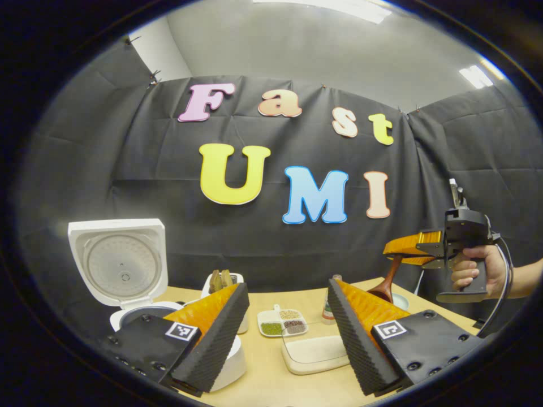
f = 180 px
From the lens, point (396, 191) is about 95.7cm away.
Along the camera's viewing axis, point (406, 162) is 91.8cm out.
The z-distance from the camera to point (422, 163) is 84.1cm.
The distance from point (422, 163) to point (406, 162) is 11.8cm.
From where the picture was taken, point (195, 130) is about 84.1cm away.
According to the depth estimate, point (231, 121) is 87.3cm from the camera.
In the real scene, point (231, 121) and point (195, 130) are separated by 20.0cm, point to point.
